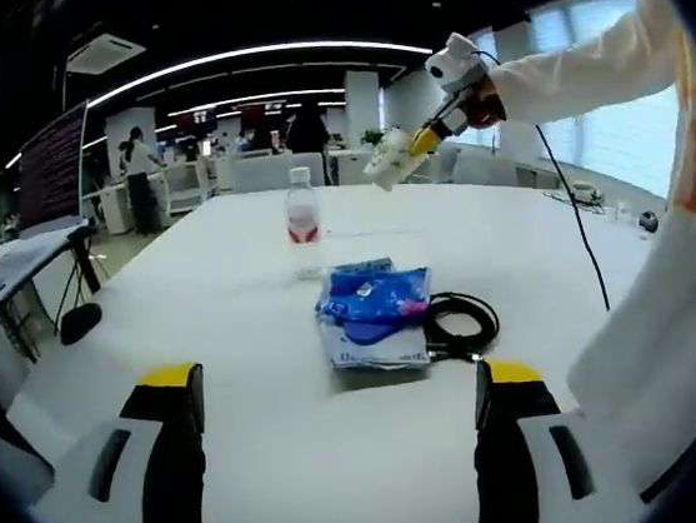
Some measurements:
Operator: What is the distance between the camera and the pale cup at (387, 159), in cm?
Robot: 35.5
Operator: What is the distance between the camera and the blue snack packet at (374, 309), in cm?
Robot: 31.8
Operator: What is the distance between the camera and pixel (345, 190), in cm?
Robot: 105.6
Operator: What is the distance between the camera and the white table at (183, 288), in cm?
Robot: 40.3
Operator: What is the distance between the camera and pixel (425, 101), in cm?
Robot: 436.4
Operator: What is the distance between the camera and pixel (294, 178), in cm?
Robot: 37.4
